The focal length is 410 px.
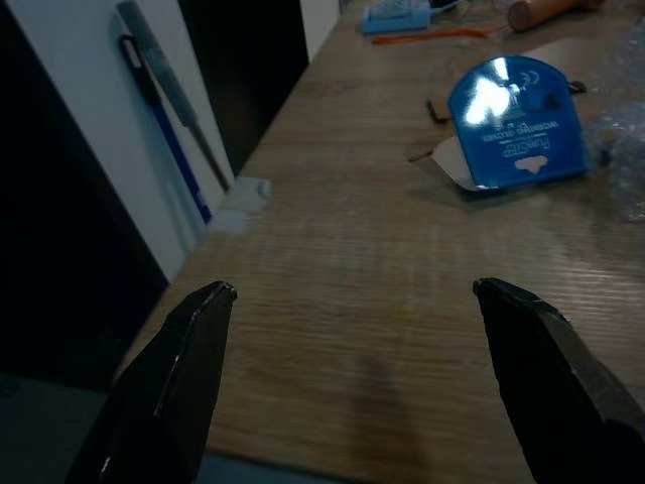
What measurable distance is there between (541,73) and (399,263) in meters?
0.15

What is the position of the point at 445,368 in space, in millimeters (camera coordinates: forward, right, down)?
(161, 46, 50)

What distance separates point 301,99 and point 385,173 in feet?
0.47

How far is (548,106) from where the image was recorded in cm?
23.9

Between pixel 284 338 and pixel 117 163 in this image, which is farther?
pixel 117 163

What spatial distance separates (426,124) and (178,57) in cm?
66.4

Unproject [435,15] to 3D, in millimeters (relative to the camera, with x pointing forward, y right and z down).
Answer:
(493, 130, -269)

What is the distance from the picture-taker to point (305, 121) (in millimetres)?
331

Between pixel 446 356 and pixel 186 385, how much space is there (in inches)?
4.66

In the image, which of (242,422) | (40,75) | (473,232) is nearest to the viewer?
(242,422)

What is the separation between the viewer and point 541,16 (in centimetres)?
41.4

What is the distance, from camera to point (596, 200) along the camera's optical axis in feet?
0.73

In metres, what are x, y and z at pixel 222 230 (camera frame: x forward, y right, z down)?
(0.243, -0.062, -0.006)

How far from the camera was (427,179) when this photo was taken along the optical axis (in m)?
0.25

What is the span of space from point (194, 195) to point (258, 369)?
716 mm

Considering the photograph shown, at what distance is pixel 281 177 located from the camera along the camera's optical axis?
10.83 inches

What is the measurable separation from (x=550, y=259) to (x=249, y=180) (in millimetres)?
186

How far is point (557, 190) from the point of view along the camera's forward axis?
231 mm

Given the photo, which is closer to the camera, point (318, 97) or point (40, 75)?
point (318, 97)

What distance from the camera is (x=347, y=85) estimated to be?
37.3 cm

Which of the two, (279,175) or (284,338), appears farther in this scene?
(279,175)

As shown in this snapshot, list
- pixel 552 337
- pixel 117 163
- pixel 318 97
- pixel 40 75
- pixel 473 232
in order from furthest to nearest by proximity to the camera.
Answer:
pixel 117 163 → pixel 40 75 → pixel 318 97 → pixel 473 232 → pixel 552 337

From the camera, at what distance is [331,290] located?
198 millimetres
